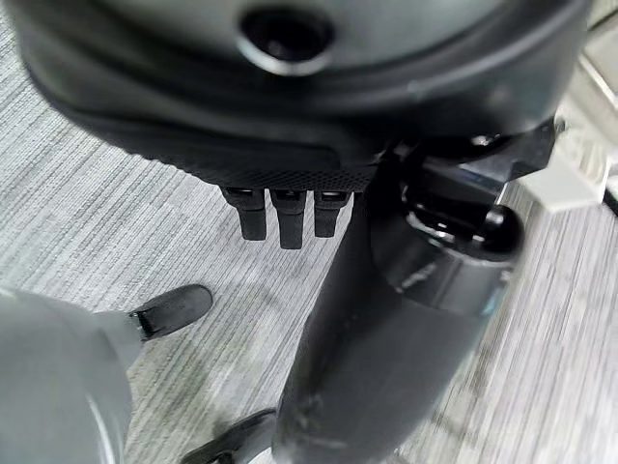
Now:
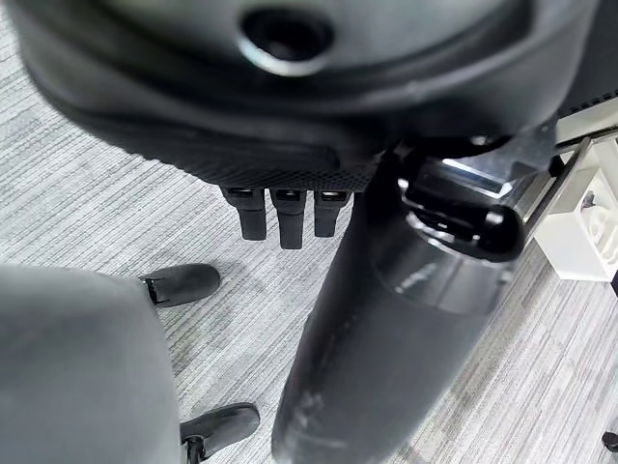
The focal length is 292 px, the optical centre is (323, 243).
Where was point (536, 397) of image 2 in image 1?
[557, 335]
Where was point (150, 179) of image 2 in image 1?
[117, 214]
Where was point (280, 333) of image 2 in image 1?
[286, 333]
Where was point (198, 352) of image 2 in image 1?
[208, 370]
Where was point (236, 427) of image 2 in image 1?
[262, 435]
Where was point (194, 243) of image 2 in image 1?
[177, 265]
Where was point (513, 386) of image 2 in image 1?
[531, 329]
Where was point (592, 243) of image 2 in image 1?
[575, 169]
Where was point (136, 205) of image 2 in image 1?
[111, 243]
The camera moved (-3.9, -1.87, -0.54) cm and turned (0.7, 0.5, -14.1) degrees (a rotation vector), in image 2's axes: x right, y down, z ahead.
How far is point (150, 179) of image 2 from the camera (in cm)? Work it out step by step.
Same point in image 1: (117, 214)
Lens distortion: small
Corrected for the turn = (117, 214) rotated by (-0.7, -0.5, 14.1) degrees = (127, 168)
Shift in x = 127 - 150 = -23 px
Pixels from centre = 127 - 323 = -196 px
Depth = (focal length * move right - pixels from centre * move ahead) / shift = (292 * (-3.9) - (-196) * (-0.54)) / (-23) = (-1138.8 - 105.84) / (-23) = -1244.64 / (-23) = 54.1 cm
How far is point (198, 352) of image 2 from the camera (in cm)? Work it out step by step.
Same point in image 1: (208, 370)
Lens distortion: small
Corrected for the turn = (208, 370) rotated by (-0.7, -0.5, 14.1) degrees = (176, 342)
Shift in x = 176 - 198 = -22 px
Pixels from centre = 176 - 323 = -147 px
Depth = (focal length * move right - pixels from centre * move ahead) / shift = (292 * (-3.9) - (-147) * (-0.54)) / (-22) = (-1138.8 - 79.38) / (-22) = -1218.18 / (-22) = 55.4 cm
